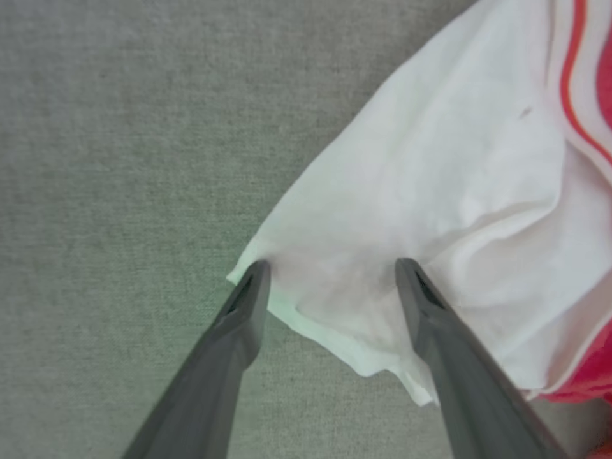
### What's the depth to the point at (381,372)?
0.126 m

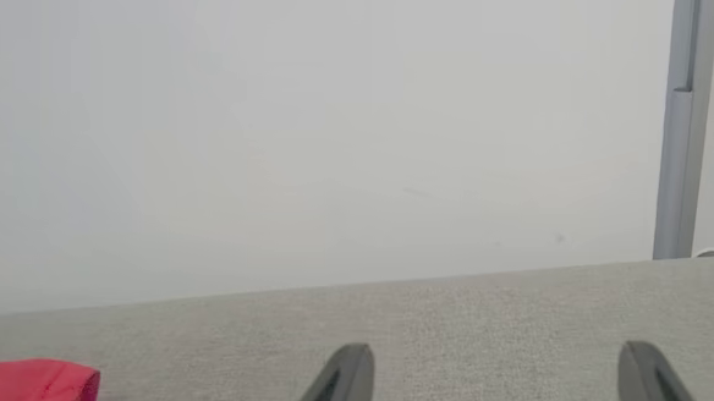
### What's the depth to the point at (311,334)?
0.383 m

